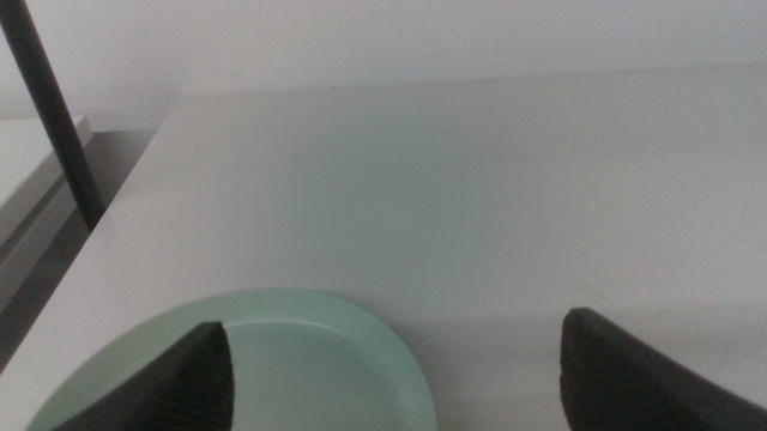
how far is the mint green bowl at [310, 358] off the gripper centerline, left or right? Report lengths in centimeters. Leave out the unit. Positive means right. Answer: -4.3
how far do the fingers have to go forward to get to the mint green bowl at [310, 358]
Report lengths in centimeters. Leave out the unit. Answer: 14.6
